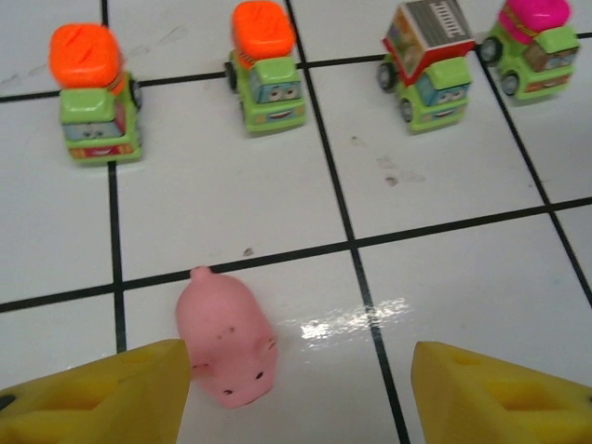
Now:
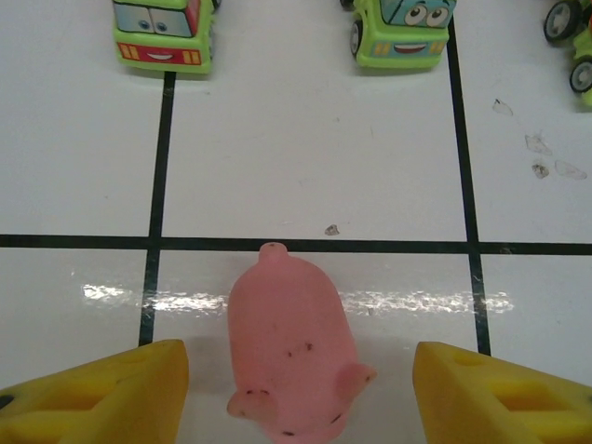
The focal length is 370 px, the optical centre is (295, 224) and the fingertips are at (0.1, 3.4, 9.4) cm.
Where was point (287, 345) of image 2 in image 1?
[217, 331]
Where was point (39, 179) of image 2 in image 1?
[21, 257]
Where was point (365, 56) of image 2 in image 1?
[251, 125]
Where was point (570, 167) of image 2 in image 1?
[412, 174]
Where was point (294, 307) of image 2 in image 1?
[218, 305]
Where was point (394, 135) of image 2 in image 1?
[283, 175]
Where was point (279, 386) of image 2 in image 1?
[215, 359]
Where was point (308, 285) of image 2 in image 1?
[226, 289]
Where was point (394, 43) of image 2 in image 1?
[267, 114]
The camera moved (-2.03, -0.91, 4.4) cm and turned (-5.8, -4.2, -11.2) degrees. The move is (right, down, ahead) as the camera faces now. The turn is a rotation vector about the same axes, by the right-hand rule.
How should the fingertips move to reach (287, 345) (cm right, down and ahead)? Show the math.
Same point in image 1: (217, 331)
Lens distortion: small
Without the rotation = (217, 331) rotated by (5.8, 4.2, 11.2) degrees = (231, 277)
Shift in y = 277 - 345 = -68 px
Pixels from centre = 277 - 224 = 53 px
Depth = (focal length · move down - pixels from centre · move ahead) / shift = (370 · (-0.91) - 53 · 4.4) / (-68) = (-336.7 - 233.2) / (-68) = -569.9 / (-68) = 8.4 cm
Right of the camera = (x - centre x) · depth / focal length = (287 - 295) · 8.4 / 370 = -0.2 cm
Down from the camera = (y - centre y) · depth / focal length = (345 - 224) · 8.4 / 370 = 2.7 cm
Offset = (right, down, depth) - fingertips = (-0.2, 2.7, 8.4) - (0.1, 3.4, 9.4) = (-0.3, -0.7, -1.0) cm
Between the fingers? maybe
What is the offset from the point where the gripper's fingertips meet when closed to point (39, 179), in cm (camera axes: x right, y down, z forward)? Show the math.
Same point in image 1: (21, 257)
Lens distortion: small
Without the rotation = (21, 257) rotated by (5.8, 4.2, 11.2) degrees = (62, 170)
Shift in x = 62 - 39 = 23 px
Pixels from centre = 62 - 295 = -233 px
Depth = (focal length · move right - pixels from centre · move ahead) / shift = (370 · (-2.03) - (-233) · 4.4) / 23 = (-751.1 - (-1025.2)) / 23 = 274.1 / 23 = 11.9 cm
Right of the camera = (x - centre x) · depth / focal length = (39 - 295) · 11.9 / 370 = -8.2 cm
Down from the camera = (y - centre y) · depth / focal length = (179 - 224) · 11.9 / 370 = -1.4 cm
Offset = (right, down, depth) - fingertips = (-8.2, -1.4, 11.9) - (0.1, 3.4, 9.4) = (-8.3, -4.8, 2.5) cm
Between the fingers? no
